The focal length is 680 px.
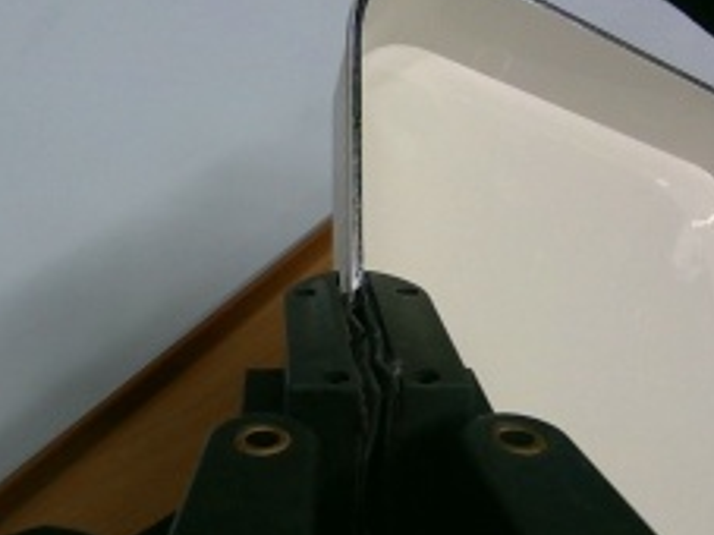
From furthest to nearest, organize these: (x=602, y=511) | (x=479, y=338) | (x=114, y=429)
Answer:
(x=114, y=429), (x=479, y=338), (x=602, y=511)

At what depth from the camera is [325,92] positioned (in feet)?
1.119

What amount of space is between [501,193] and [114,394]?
0.138 meters

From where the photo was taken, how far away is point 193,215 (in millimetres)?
274

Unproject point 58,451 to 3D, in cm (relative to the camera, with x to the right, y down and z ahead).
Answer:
(-9.2, 5.7, 19.8)

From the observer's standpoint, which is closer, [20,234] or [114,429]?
[114,429]

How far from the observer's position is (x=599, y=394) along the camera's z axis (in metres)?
0.204

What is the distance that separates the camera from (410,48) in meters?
0.221

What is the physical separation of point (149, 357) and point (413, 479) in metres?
0.173

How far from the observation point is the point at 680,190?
25.7 cm

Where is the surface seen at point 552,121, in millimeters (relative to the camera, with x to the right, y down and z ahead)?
(64, -49, 240)

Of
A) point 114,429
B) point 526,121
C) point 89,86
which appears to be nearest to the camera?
point 114,429

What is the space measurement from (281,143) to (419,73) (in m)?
0.108

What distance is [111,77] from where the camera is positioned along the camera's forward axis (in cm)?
29.8

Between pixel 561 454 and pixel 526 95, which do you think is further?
pixel 526 95

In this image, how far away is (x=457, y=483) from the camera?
7.4 cm

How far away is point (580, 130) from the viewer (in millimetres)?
245

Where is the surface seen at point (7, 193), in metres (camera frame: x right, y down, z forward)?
(-0.133, -0.028, 0.249)

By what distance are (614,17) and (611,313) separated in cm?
33.2

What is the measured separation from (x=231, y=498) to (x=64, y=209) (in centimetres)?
22.1

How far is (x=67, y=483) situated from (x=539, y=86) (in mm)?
200

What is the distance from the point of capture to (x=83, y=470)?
203 mm
